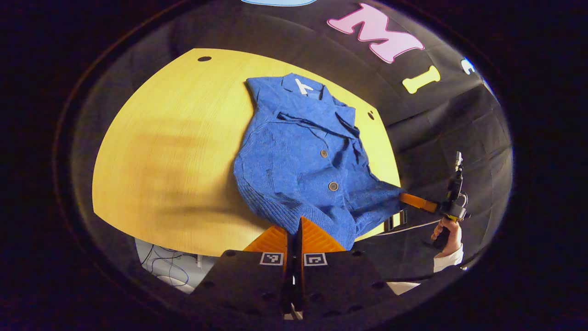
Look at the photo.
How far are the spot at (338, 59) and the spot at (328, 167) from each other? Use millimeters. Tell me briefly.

roughly 569 mm

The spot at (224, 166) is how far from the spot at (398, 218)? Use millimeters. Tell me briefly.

About 771 mm.

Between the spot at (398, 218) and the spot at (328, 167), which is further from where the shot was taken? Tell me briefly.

the spot at (398, 218)

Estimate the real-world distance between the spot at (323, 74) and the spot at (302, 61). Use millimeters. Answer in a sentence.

The distance is about 133 mm.

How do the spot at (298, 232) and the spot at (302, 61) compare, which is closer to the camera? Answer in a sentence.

I'd say the spot at (298, 232).

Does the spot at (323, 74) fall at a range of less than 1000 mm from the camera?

yes

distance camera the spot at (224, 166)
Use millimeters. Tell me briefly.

About 272 mm from the camera.

